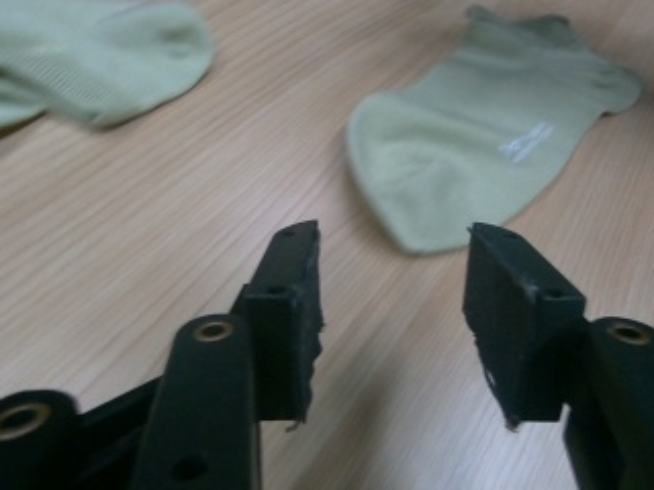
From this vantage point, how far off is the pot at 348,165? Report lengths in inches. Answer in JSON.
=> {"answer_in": null}
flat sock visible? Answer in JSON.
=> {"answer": true}
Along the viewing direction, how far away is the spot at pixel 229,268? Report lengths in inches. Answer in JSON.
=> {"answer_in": 5.8}
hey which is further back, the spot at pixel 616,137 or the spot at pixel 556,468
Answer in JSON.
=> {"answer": "spot at pixel 616,137"}
